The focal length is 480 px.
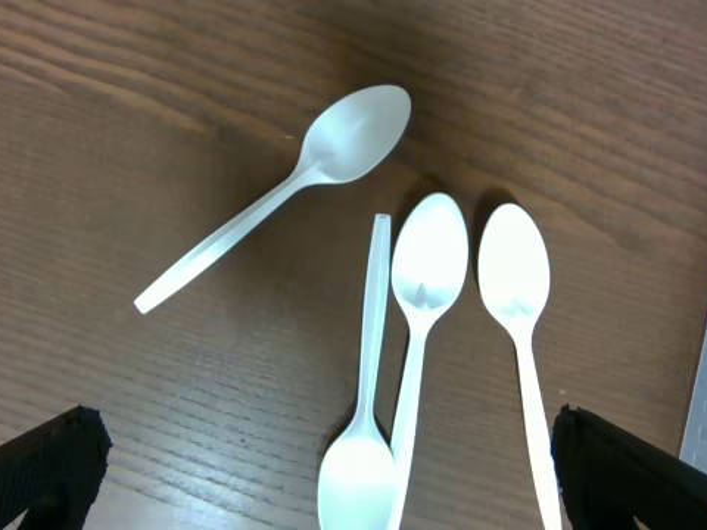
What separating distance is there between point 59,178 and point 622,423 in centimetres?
31.5

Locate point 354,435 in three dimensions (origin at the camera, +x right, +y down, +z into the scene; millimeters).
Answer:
(0, 83, 233)

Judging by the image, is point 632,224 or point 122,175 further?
point 632,224

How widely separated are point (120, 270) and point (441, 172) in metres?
0.171

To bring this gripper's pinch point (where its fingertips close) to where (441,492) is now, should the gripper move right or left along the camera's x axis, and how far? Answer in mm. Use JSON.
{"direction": "right", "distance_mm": 50}

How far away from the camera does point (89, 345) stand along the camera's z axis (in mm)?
224

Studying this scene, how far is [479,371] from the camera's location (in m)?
0.249

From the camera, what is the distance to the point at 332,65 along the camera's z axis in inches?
9.92

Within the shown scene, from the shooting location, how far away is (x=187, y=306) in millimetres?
232

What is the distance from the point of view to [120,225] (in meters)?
0.231

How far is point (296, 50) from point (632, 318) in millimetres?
229

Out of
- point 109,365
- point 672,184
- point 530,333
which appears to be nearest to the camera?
point 109,365

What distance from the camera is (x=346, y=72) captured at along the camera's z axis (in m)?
0.253

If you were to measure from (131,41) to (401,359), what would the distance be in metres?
0.214

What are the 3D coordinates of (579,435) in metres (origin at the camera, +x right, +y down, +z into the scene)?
(0.041, 0.031, 0.089)

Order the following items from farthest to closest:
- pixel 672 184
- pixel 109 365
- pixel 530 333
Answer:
pixel 672 184 → pixel 530 333 → pixel 109 365

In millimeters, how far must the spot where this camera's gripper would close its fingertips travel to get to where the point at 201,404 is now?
154

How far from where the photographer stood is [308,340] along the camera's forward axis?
23.9cm

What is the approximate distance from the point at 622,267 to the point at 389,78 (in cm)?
16.1

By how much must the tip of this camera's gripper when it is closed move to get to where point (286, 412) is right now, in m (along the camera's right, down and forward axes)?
(-0.027, 0.039, 0.140)

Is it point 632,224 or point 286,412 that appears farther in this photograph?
point 632,224

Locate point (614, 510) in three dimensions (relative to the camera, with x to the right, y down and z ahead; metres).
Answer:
(0.043, 0.041, 0.081)

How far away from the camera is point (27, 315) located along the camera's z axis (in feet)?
0.726

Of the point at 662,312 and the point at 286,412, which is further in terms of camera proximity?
the point at 662,312

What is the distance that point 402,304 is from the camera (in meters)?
0.240

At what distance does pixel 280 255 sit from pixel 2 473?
0.592 ft

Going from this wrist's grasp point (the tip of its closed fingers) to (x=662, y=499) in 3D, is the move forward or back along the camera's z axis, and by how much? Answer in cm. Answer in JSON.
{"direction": "back", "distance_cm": 2.7}
